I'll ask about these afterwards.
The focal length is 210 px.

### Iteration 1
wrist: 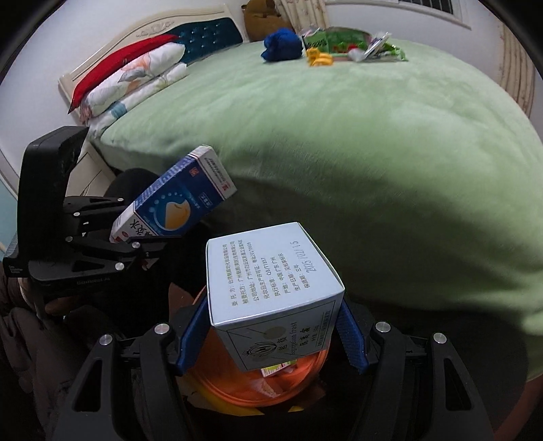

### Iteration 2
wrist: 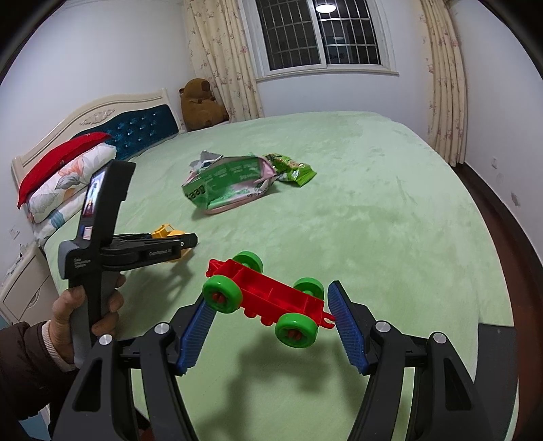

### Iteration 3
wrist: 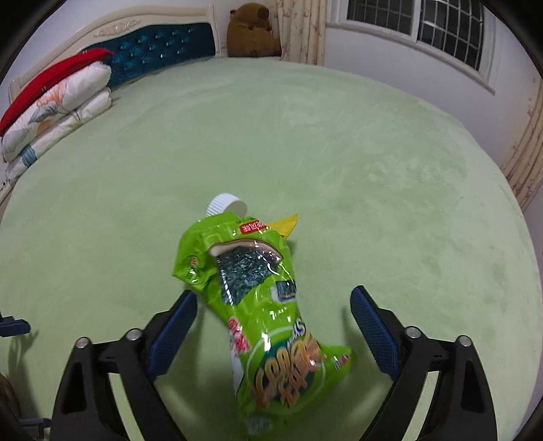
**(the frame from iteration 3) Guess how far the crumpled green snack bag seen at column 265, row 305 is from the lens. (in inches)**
3.7 in

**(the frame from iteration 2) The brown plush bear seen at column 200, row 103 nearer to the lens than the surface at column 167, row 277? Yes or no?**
No

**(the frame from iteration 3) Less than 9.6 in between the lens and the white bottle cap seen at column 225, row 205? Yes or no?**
Yes

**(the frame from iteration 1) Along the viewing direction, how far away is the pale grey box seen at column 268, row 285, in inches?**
3.7 in

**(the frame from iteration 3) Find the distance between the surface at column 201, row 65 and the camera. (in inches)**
38.1 in

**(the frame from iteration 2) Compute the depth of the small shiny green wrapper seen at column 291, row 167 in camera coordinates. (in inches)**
14.7 in

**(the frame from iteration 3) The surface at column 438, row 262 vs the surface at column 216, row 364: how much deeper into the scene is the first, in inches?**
1.9 in

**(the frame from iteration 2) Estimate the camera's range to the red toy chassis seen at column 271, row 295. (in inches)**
4.4 in

